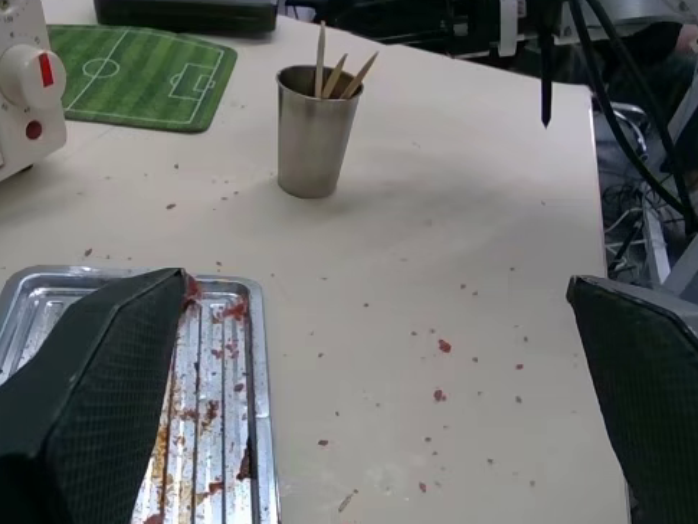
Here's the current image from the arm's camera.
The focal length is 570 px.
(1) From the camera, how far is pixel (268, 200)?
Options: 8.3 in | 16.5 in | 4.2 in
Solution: 16.5 in
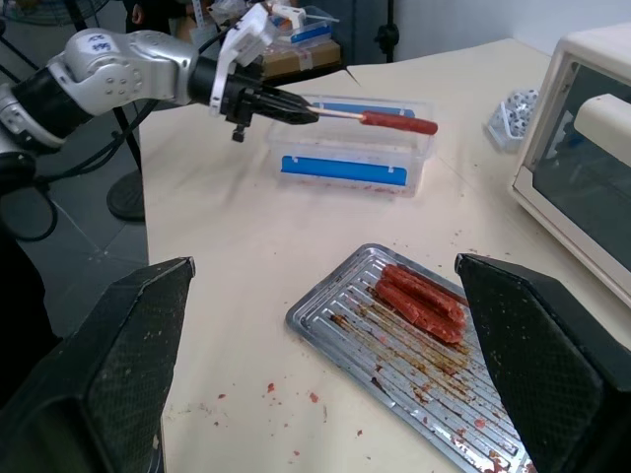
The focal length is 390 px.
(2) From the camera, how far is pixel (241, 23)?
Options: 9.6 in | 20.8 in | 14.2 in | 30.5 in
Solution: 14.2 in
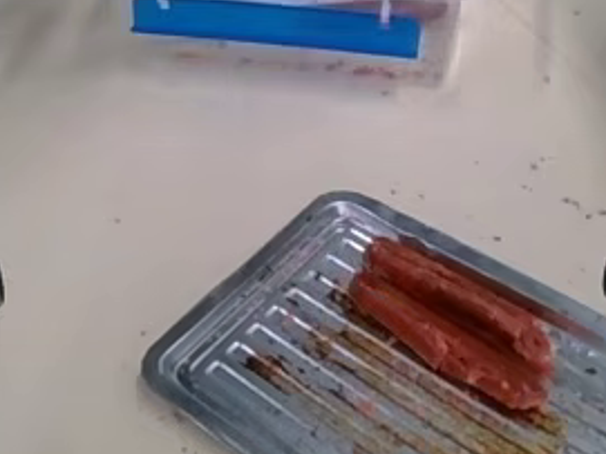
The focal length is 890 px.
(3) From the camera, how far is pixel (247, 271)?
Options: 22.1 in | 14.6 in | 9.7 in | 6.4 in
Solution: 14.6 in
